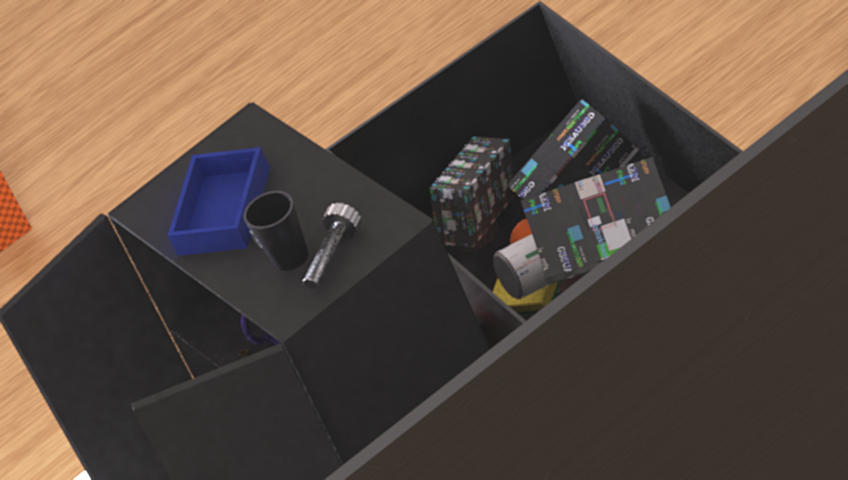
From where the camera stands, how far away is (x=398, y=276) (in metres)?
4.545

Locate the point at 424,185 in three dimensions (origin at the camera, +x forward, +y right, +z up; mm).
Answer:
(5232, 1, 82)

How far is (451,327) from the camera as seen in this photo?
4642 millimetres

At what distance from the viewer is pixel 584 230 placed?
486.8cm

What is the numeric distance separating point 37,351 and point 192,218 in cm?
28.5

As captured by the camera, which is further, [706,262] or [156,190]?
[156,190]

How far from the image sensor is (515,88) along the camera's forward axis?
5239 mm

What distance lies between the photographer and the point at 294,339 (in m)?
4.477

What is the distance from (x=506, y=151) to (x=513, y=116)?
12.6 centimetres

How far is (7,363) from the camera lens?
666.9cm

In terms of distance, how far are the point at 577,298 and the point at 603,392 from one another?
15.6 centimetres

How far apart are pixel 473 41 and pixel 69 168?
85.7 cm

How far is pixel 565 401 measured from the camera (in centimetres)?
424.3

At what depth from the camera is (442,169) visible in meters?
5.236

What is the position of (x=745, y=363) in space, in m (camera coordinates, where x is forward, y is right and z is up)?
(4.405, 0.405, -0.156)

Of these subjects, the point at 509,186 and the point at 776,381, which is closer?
the point at 776,381

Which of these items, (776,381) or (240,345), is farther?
(240,345)
